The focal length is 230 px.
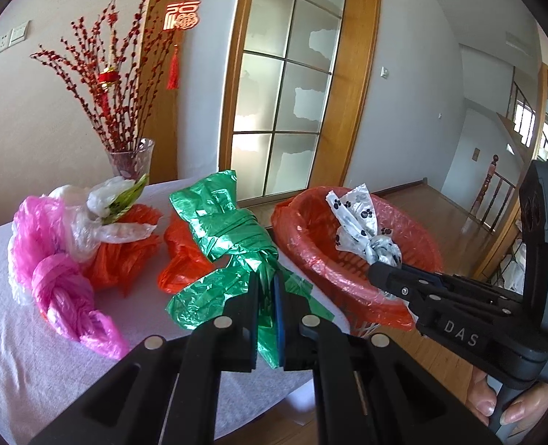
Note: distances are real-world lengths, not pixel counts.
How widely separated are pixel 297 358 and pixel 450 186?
5.145m

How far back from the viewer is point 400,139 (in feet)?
6.507

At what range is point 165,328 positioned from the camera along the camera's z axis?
170 millimetres

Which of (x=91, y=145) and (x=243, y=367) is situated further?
(x=91, y=145)

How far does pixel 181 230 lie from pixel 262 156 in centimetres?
137.6

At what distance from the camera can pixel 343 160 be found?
1595 mm

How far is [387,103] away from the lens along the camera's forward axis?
1.536m

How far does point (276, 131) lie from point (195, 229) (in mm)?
1473

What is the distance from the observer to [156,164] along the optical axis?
81.4cm

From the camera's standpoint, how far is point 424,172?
3.022m

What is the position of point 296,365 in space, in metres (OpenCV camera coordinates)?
(0.008, 0.048, 0.064)

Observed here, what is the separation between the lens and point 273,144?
4.985ft

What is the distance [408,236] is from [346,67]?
1.489m

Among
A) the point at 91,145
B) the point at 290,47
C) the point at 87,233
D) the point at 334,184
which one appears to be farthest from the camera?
the point at 334,184

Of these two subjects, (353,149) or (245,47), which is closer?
(245,47)

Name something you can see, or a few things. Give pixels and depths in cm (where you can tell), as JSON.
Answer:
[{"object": "clear bag", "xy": [99, 211]}, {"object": "paw-print bag", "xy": [359, 218], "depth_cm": 18.9}, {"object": "glass vase", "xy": [132, 160]}, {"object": "pink knotted bag", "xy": [58, 288]}, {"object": "white-clothed table", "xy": [29, 336]}, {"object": "wooden glazed door", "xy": [282, 94], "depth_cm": 131.8}]

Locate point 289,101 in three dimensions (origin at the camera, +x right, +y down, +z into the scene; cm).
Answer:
(11.0, -82.9, 138.1)

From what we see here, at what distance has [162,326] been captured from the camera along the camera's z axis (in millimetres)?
171
